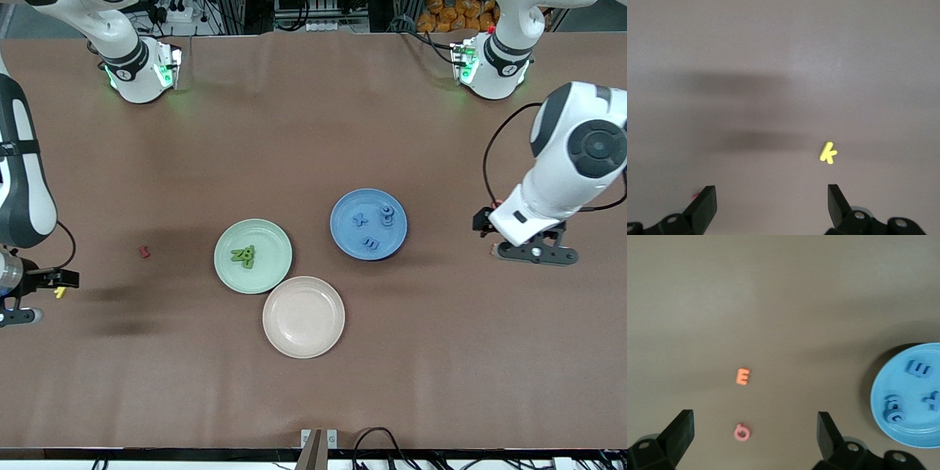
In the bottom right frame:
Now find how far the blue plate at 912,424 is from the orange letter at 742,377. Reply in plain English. The estimated distance from the blue plate at 912,424 to the orange letter at 742,377 is 33.7 cm.
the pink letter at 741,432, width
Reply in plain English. The estimated width of the pink letter at 741,432 is 3.2 cm.
